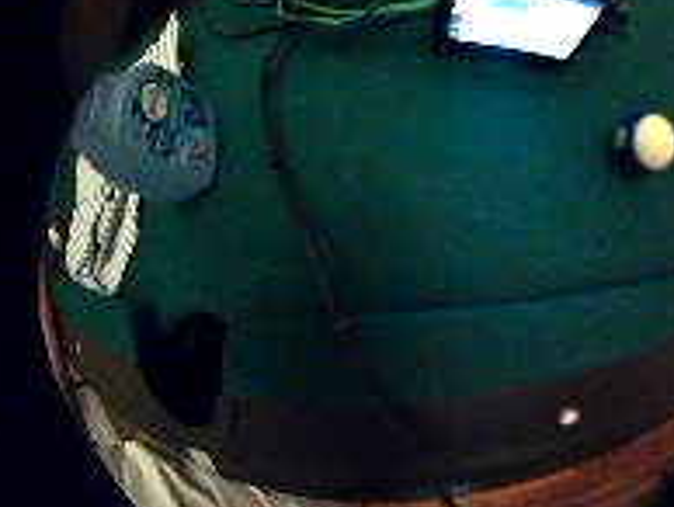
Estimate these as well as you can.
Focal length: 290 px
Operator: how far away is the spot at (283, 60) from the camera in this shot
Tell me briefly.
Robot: From the viewpoint of this photo, the spot at (283, 60) is 229 mm away.
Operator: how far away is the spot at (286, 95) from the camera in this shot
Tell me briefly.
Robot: From the viewpoint of this photo, the spot at (286, 95) is 225 mm away.
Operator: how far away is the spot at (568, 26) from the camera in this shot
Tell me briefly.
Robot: From the viewpoint of this photo, the spot at (568, 26) is 102 mm away.
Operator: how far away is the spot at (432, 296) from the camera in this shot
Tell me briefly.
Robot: From the viewpoint of this photo, the spot at (432, 296) is 186 mm away.
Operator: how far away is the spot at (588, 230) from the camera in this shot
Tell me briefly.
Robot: From the viewpoint of this photo, the spot at (588, 230) is 147 mm away.
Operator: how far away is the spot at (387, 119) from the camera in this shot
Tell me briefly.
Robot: From the viewpoint of this photo, the spot at (387, 119) is 197 mm away.
